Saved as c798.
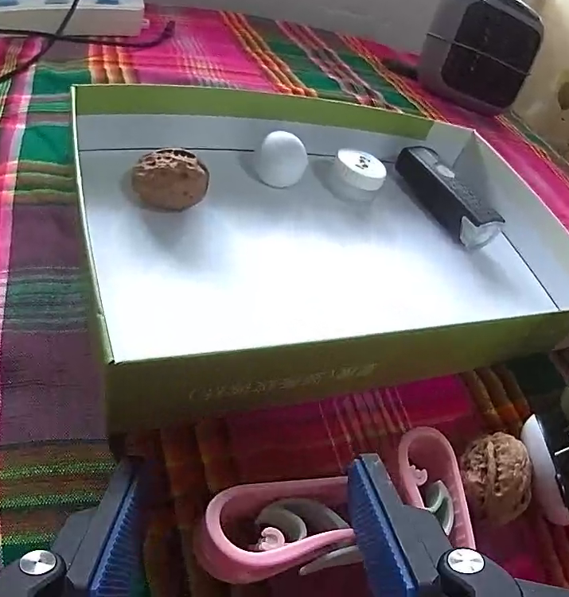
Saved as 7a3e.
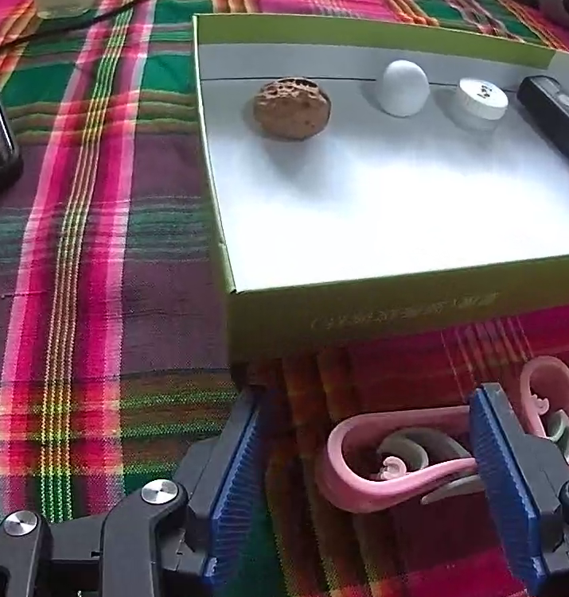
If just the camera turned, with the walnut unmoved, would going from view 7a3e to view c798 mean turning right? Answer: yes
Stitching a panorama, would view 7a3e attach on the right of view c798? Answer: no
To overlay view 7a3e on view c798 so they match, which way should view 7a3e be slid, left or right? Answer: left
